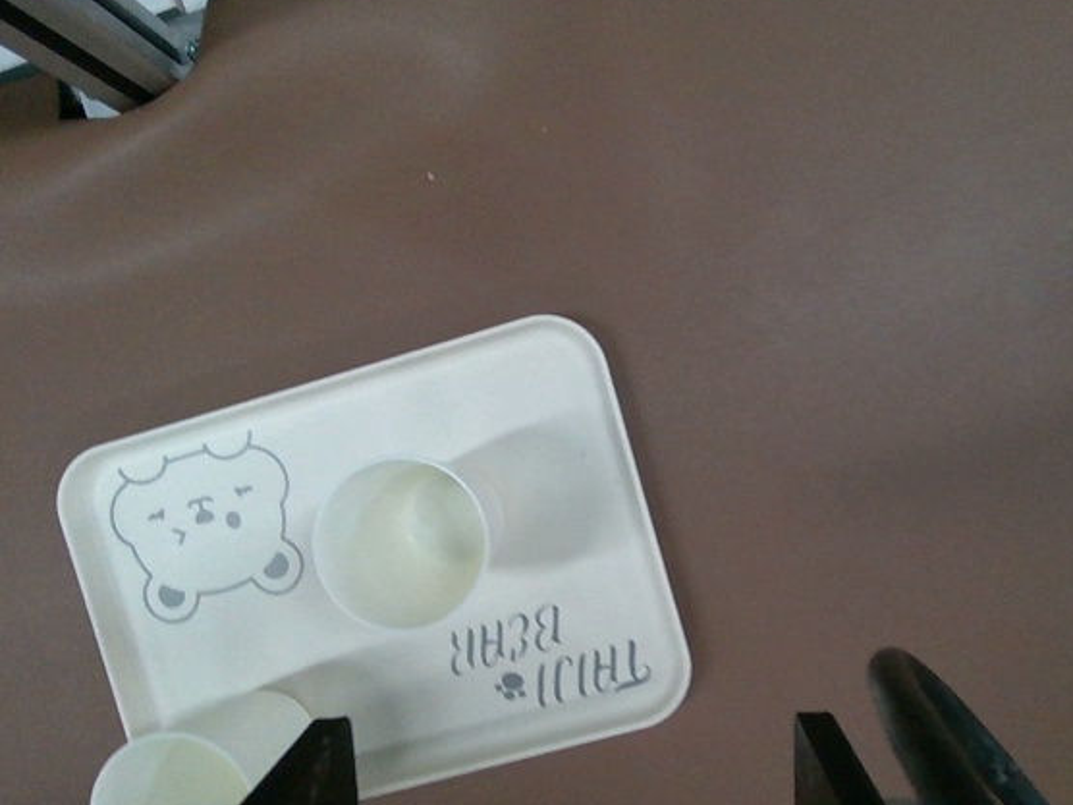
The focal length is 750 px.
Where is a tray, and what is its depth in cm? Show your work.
Pixel: (564, 653)
Edges: (107, 665), (645, 504)
Span in pixels = √((645 − 107)² + (665 − 504)²) = 562 px
Real span ≈ 31.0 cm
Distance from the camera = focal length × real span / span in pixels = 750 × 31.0 / 562 = 41.4 cm
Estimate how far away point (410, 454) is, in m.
0.399
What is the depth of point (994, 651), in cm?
39.1
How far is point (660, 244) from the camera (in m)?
0.390
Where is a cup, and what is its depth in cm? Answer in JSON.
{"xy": [195, 769], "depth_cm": 35.5}
